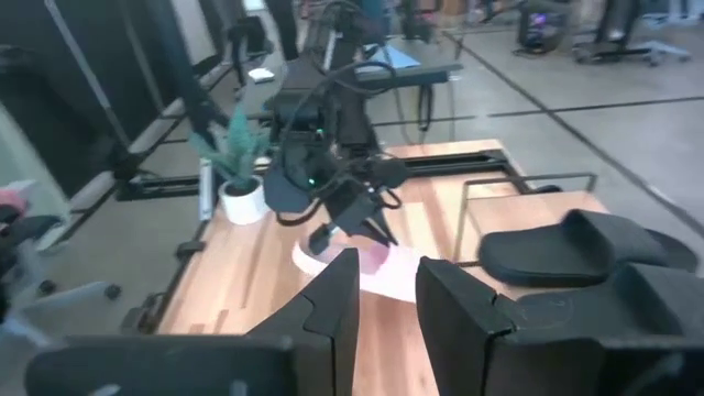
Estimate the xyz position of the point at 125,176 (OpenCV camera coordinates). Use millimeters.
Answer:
(-576, -58, 898)

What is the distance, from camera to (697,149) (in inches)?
101.33

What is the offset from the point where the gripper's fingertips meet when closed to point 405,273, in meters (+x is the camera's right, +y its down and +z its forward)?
(0.068, 0.091, 0.414)

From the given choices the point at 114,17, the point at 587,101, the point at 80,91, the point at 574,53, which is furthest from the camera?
the point at 574,53

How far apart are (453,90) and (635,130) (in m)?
1.744

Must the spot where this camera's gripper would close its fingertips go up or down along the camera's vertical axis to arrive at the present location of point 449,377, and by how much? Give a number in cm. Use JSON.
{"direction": "down", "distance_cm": 2.1}

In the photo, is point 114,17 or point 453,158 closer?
point 453,158

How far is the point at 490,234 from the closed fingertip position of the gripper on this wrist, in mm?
386

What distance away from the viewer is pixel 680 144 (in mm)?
2638

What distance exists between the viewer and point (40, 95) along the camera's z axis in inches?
89.01

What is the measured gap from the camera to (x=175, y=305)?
0.629m

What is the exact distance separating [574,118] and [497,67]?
1.685 meters

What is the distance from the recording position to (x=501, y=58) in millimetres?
4862

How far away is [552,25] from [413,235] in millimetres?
5570

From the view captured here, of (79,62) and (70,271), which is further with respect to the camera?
(79,62)

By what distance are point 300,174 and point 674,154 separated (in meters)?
3.200

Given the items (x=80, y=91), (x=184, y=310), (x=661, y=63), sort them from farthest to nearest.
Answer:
1. (x=661, y=63)
2. (x=80, y=91)
3. (x=184, y=310)

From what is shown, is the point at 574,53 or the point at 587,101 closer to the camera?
the point at 587,101

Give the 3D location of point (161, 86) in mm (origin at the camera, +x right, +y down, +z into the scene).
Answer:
(-1899, -1125, 3512)

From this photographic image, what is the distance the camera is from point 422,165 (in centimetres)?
95.4

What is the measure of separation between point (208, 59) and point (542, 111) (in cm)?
365.2

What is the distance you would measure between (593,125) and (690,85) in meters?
1.549

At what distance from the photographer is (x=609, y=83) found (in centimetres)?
381.2

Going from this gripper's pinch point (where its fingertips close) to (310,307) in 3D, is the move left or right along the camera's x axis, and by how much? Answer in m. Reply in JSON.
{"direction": "left", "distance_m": 0.018}

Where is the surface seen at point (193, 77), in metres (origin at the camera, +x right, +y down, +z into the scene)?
(-0.342, -0.262, 0.760)

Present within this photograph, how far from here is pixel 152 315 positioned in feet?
1.904

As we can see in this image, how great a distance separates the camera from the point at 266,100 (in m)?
1.271
